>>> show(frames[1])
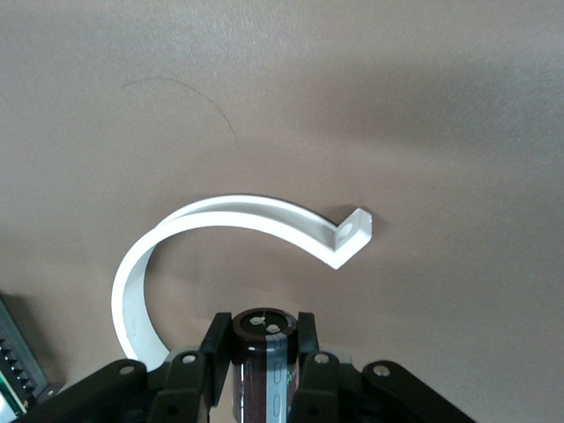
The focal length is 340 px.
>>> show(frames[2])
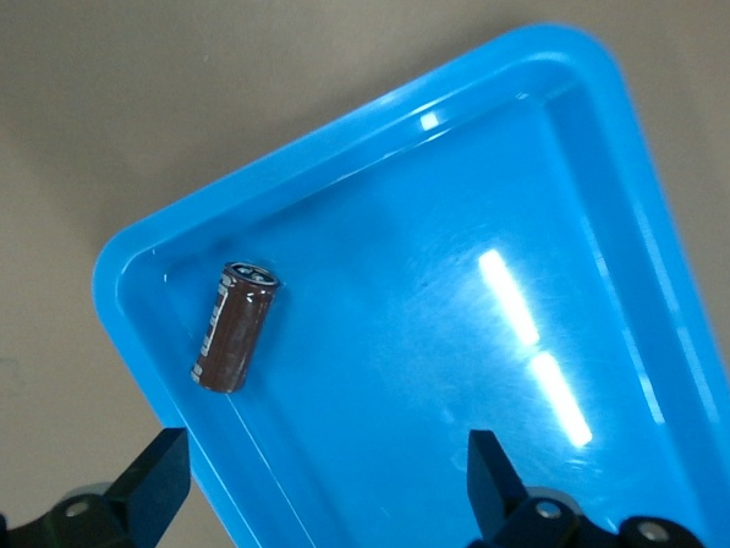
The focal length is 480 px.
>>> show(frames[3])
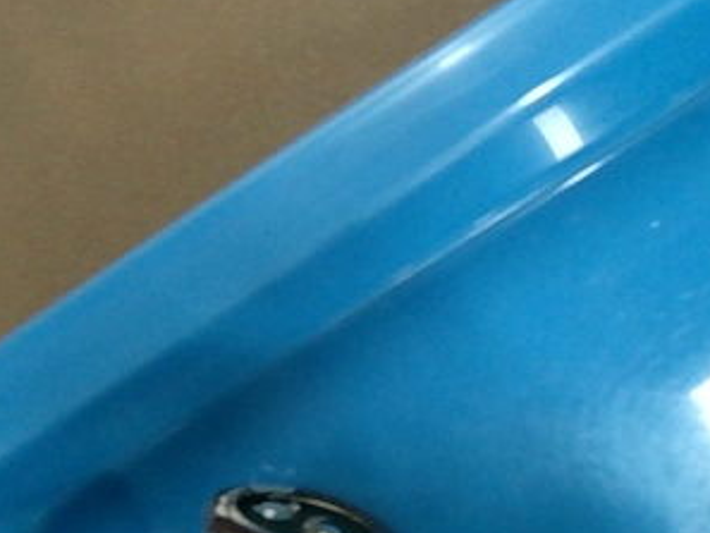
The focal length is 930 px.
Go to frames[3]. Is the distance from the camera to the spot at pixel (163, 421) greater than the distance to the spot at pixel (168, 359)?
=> Yes
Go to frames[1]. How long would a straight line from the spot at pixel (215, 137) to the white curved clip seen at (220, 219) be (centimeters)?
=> 4.4
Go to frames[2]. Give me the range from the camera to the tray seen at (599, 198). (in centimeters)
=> 22.6
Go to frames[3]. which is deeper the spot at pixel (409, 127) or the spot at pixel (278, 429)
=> spot at pixel (278, 429)
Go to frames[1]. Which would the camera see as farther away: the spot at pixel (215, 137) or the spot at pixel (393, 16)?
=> spot at pixel (215, 137)
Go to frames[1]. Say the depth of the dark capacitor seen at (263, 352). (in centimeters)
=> 13.1
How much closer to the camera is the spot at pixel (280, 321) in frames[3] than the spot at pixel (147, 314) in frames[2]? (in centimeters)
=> 9.6
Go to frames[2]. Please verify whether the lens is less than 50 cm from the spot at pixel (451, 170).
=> Yes
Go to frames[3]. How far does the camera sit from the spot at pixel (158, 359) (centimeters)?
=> 12.8
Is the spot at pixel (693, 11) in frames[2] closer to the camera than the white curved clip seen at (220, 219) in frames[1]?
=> No
